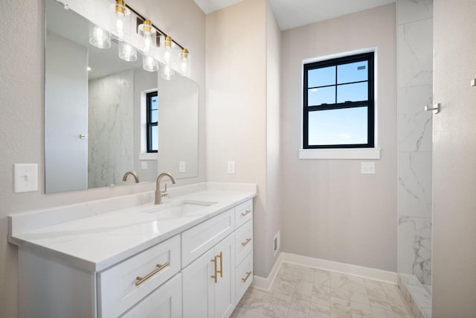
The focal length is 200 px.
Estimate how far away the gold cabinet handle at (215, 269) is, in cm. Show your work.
Edge pixels: (214, 256), (214, 282)
Physical size ≈ 15.8 cm
Apparent size = 282 − 256 = 26 px
Distance = focal length × physical size / apparent size = 200 × 15.8 / 26 = 121.5 cm
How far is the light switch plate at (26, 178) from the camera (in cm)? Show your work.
Edge pixels: (26, 163), (26, 192)
Physical size ≈ 12.2 cm
Apparent size = 192 − 163 = 29 px
Distance = focal length × physical size / apparent size = 200 × 12.2 / 29 = 84.1 cm
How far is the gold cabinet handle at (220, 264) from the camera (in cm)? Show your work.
Edge pixels: (219, 252), (220, 277)
Physical size ≈ 15.9 cm
Apparent size = √((220 − 219)² + (277 − 252)²) = 25 px
Distance = focal length × physical size / apparent size = 200 × 15.9 / 25 = 127.2 cm
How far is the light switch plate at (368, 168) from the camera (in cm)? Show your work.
Edge pixels: (360, 167), (375, 167)
Physical size ≈ 14.8 cm
Apparent size = 375 − 360 = 15 px
Distance = focal length × physical size / apparent size = 200 × 14.8 / 15 = 197.3 cm
